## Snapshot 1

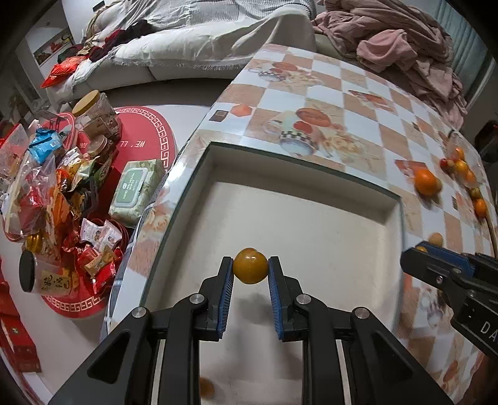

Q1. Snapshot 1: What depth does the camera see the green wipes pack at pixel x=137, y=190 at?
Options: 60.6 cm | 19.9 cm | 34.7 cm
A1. 34.7 cm

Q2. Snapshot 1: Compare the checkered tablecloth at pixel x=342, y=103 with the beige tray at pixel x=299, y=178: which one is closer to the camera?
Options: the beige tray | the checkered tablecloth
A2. the beige tray

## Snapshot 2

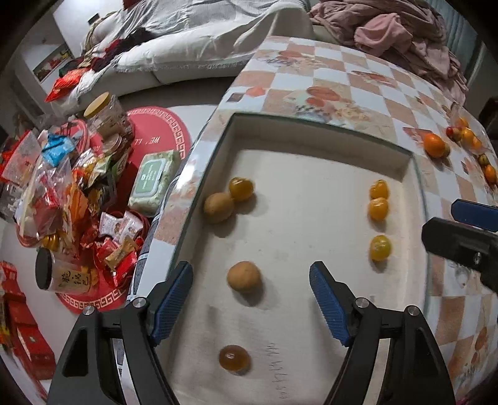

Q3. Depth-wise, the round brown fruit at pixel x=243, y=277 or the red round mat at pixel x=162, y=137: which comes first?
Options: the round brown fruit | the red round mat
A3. the round brown fruit

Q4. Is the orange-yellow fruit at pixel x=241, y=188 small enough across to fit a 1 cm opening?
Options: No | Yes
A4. No

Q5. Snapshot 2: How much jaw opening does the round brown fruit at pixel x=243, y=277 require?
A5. 2.5 cm

